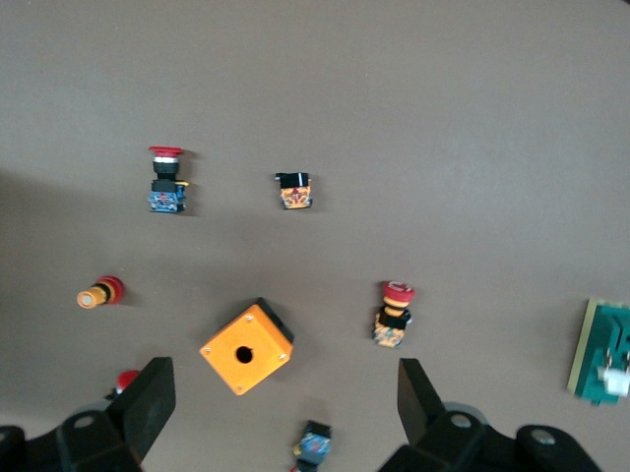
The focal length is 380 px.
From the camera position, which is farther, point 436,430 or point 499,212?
point 499,212

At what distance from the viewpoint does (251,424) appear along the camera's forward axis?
51.6cm

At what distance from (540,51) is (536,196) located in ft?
0.530

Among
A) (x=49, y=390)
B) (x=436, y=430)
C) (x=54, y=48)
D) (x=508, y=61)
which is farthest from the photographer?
(x=49, y=390)

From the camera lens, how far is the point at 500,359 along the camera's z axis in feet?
1.575

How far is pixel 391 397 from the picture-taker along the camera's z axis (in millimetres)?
497

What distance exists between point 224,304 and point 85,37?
1.197ft

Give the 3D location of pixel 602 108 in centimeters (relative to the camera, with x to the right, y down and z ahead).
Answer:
(32.3, -15.0, 42.9)

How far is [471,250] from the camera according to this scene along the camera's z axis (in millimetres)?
462

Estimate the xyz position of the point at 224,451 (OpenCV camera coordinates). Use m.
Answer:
(-0.129, 0.293, 0.524)

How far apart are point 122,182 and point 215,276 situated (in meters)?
0.166

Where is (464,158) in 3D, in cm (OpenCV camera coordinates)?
(17.2, -9.6, 44.7)

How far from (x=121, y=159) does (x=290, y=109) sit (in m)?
0.221

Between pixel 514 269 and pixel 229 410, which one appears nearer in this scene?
pixel 514 269

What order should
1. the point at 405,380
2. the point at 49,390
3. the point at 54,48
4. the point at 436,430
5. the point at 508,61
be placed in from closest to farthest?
the point at 436,430 → the point at 405,380 → the point at 508,61 → the point at 54,48 → the point at 49,390

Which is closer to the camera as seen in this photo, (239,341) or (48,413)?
(239,341)

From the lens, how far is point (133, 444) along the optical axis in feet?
0.385

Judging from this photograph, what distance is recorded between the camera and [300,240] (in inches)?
18.63

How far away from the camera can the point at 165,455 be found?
0.531 m

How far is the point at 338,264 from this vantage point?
475mm

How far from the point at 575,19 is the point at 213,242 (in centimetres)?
48.7

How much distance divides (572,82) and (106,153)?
557 mm

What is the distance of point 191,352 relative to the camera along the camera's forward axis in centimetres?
50.6
